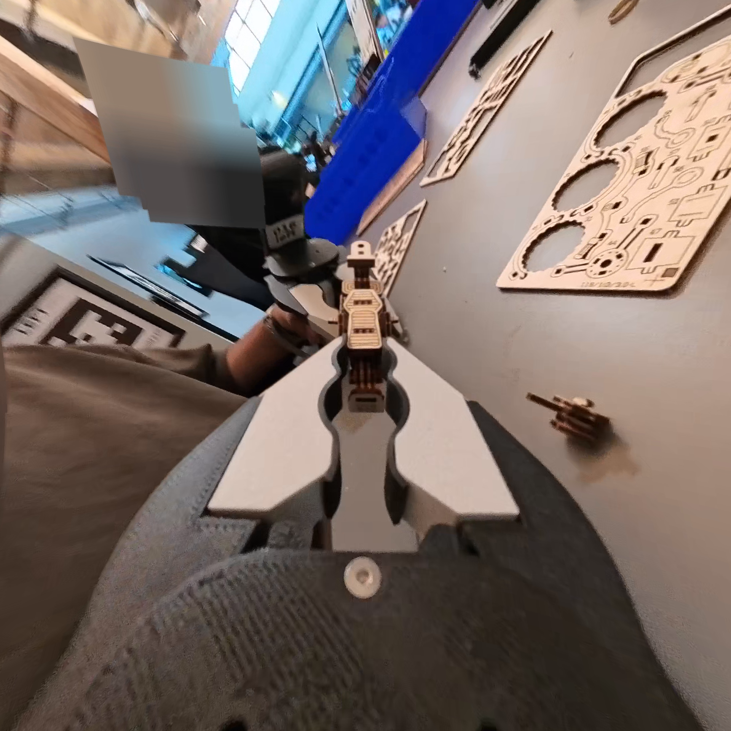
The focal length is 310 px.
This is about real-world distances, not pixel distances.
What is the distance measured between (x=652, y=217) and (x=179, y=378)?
0.42 m

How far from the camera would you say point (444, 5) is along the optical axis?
0.70 m

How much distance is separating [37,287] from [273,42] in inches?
256.36

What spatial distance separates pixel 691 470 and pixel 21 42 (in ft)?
15.86

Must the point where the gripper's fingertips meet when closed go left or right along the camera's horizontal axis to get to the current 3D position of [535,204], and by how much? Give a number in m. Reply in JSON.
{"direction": "right", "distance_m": 0.116}

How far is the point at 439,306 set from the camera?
9.65 inches

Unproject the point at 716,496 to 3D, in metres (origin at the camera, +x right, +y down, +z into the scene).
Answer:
(0.097, 0.036, 0.085)

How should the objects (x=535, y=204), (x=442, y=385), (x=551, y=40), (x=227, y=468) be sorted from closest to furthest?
(x=227, y=468), (x=442, y=385), (x=535, y=204), (x=551, y=40)

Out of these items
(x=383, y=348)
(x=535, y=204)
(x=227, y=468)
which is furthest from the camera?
(x=535, y=204)

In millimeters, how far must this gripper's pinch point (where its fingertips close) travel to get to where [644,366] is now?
111

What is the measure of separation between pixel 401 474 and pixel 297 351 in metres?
0.35

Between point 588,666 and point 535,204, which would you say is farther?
point 535,204

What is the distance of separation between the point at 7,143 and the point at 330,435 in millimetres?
4641

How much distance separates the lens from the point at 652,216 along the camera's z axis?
0.445 ft

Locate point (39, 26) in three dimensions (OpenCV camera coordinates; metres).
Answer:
(-2.786, -2.893, 2.620)

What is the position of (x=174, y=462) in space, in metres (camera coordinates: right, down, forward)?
(-0.170, 0.086, 0.273)

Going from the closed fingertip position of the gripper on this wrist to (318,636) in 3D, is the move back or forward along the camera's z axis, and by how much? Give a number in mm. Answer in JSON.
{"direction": "back", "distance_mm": 109}

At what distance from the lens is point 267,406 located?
0.09 m

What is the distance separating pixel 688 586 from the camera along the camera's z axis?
82 millimetres

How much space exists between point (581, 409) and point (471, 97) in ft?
1.68

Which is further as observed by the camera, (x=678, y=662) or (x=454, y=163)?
(x=454, y=163)

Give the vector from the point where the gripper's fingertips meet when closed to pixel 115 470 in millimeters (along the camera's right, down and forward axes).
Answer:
(-199, 98, 92)

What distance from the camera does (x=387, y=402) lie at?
0.361 feet

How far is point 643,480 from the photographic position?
0.10 m

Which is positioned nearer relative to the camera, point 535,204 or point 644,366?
point 644,366

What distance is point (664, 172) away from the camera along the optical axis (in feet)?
0.47

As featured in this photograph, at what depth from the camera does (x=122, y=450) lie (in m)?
0.26
